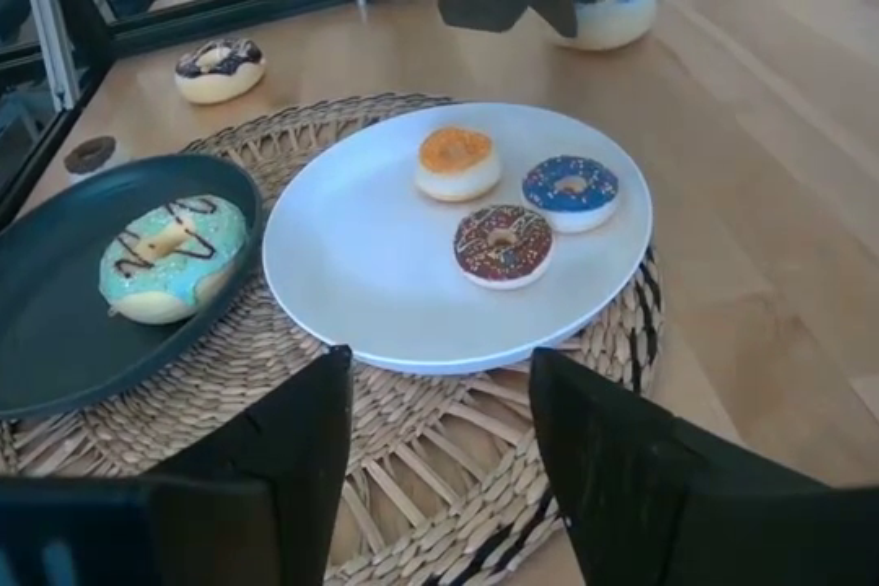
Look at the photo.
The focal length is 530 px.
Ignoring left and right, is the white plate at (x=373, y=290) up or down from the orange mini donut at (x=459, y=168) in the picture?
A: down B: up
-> A: down
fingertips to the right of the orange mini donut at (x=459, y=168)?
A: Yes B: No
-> B: No
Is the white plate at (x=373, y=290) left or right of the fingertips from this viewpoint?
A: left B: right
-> A: left
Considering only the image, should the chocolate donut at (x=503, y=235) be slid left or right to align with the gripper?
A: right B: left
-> B: left
